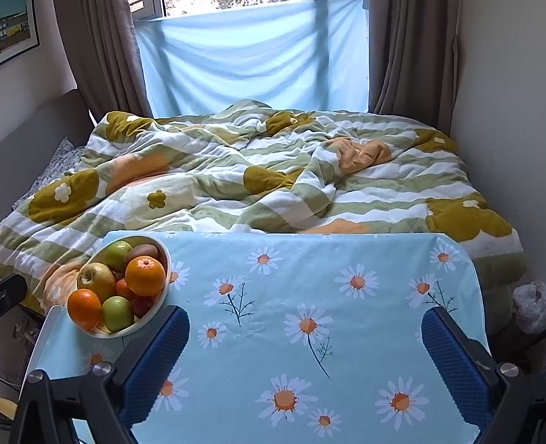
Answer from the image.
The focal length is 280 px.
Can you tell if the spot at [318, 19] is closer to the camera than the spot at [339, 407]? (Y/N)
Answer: N
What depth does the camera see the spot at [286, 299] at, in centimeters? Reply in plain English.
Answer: The photo places the spot at [286, 299] at a depth of 37.6 centimetres.
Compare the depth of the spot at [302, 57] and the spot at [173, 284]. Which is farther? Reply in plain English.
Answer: Given the spot at [302, 57] and the spot at [173, 284], the farther one from the lens is the spot at [302, 57].
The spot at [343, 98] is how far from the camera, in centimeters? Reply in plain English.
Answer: The spot at [343, 98] sits 144.9 centimetres from the camera.
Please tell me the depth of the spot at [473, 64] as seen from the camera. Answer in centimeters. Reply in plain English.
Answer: The camera is separated from the spot at [473, 64] by 81.9 centimetres.
